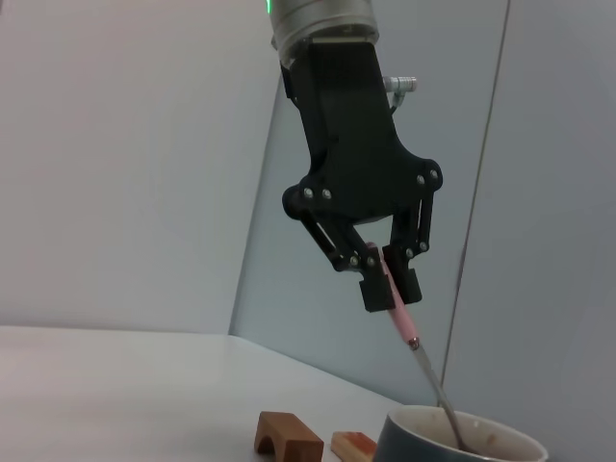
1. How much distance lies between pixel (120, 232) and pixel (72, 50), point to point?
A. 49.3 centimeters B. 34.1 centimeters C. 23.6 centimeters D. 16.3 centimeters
C.
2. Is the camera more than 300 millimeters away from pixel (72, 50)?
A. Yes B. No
A.
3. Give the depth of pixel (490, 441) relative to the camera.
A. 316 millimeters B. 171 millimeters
A.
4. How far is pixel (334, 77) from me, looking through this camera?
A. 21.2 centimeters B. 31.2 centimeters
B.
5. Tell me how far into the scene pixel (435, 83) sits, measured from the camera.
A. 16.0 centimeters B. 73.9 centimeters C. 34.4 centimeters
B.
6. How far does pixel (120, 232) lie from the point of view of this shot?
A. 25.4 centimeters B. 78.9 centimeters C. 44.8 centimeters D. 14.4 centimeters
B.
